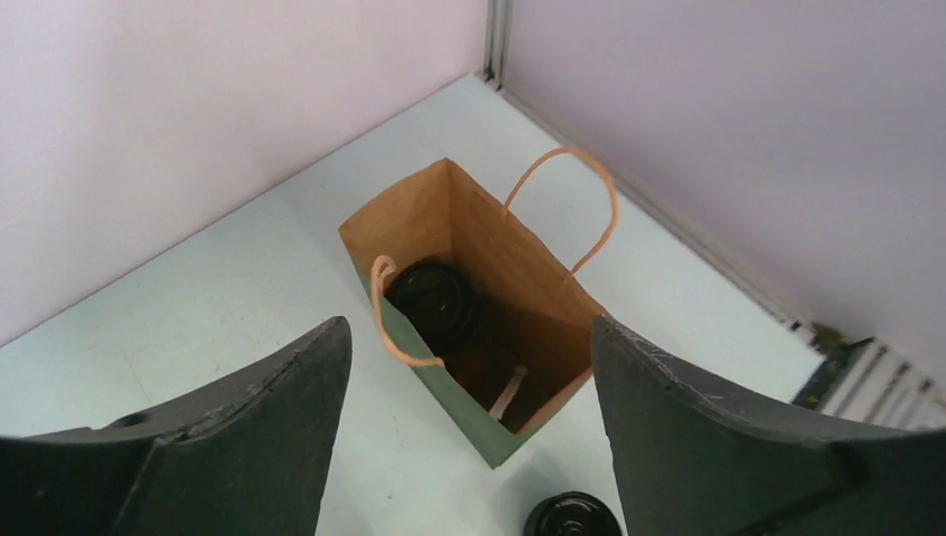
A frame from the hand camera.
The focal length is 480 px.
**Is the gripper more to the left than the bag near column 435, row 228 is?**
No.

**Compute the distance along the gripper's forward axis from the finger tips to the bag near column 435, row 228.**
25.4 cm.

